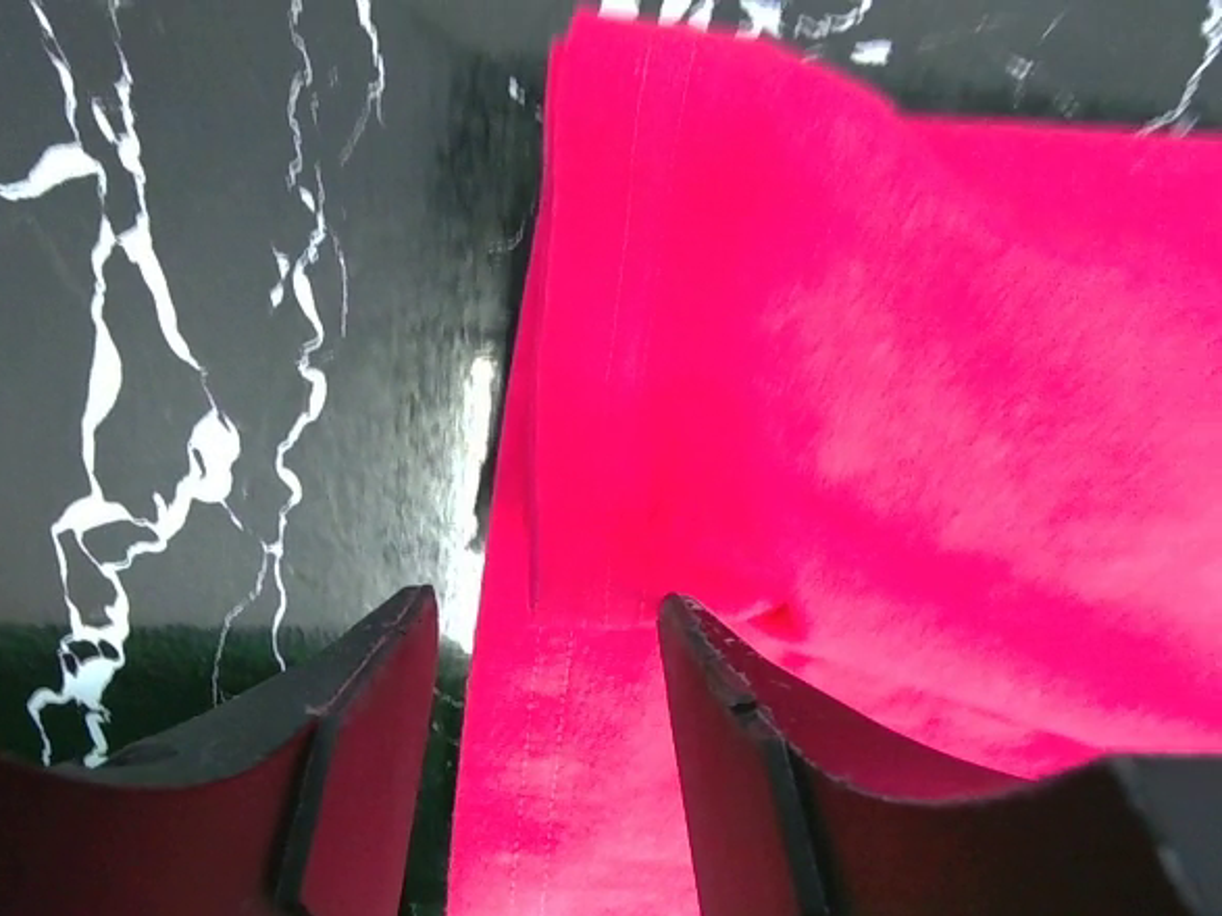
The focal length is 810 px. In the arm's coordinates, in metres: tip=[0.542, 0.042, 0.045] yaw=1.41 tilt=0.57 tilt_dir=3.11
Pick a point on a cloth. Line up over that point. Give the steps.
Cloth: pixel (869, 375)
Going straight down, the gripper lands at: (550, 603)
Error right in the image ~ 0.055 m
Error up in the image ~ 0.043 m
Image right, in the arm's axes = (cos(yaw), sin(yaw)) = (cos(1.41), sin(1.41)) = (0.160, 0.987)
Image up, in the arm's axes = (-sin(yaw), cos(yaw)) = (-0.987, 0.160)
Move = error right * image right + error up * image up = 0.055 * (0.160, 0.987) + 0.043 * (-0.987, 0.160) = (-0.034, 0.061) m
Goal = tip + move = (0.542, 0.042) + (-0.034, 0.061) = (0.508, 0.103) m
Distance to move = sqrt((-0.034)**2 + 0.061**2) = 0.070 m
Lined up before moving (within 0.02 m)? 0.070 >= 0.02, so no
